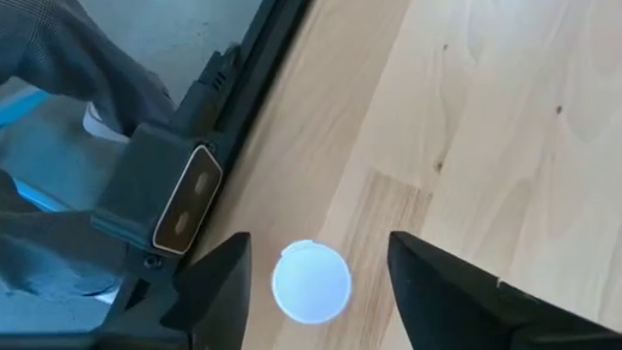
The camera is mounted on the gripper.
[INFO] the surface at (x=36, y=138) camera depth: 0.85 m
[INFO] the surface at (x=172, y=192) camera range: 0.14 m
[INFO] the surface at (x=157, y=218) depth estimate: 0.14 m
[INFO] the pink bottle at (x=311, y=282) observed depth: 0.13 m
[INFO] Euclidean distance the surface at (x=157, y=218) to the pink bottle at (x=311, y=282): 0.06 m
